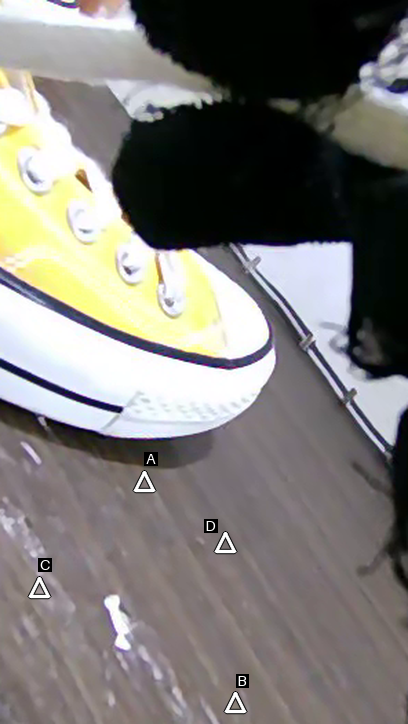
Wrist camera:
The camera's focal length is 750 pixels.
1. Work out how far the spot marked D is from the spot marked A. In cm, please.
~3.5 centimeters
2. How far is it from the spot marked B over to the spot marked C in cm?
~6.2 centimeters
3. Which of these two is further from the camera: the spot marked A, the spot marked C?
the spot marked A
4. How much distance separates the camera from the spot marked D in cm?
~25.1 centimeters
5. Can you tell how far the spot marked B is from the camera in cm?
~19.5 centimeters
